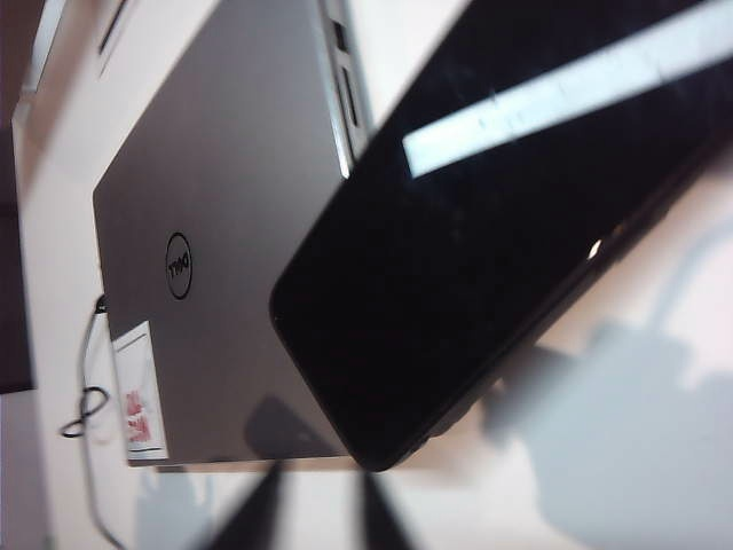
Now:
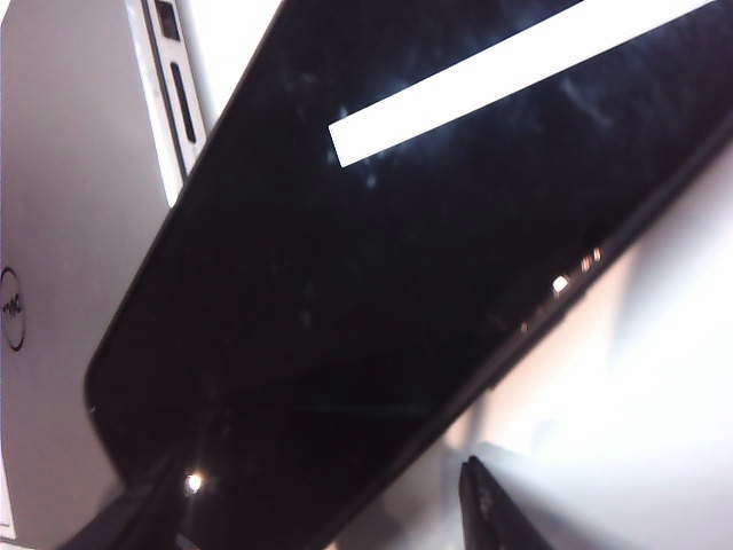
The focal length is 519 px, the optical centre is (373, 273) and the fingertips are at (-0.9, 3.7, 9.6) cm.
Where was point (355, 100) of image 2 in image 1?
[501, 82]
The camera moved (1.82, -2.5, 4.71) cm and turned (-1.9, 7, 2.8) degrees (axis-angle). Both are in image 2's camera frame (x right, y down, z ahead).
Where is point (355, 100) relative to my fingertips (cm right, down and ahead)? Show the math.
Match in image 1: (501, 82)
Lens distortion: small
Corrected for the turn = (501, 82) rotated by (1.9, -7, -2.8) degrees = (427, 62)
Parallax in x = 427 - 355 = 72 px
Pixels from centre = 427 - 373 = 54 px
Depth = (focal length × move right - pixels from centre × move ahead) / parallax = (519 × 1.82 - 54 × 4.71) / 72 = (944.58 - 254.34) / 72 = 690.24 / 72 = 9.6 cm
Right of the camera = (x - centre x) × depth / focal length = (355 - 373) × 9.6 / 519 = -0.3 cm
Down from the camera = (y - centre y) × depth / focal length = (100 - 273) × 9.6 / 519 = -3.2 cm
From the fingertips = (right, down, depth) - fingertips = (-0.3, -3.2, 9.6) - (-0.9, 3.7, 9.6) = (0.6, -6.9, 0.0) cm
Between the fingers? no
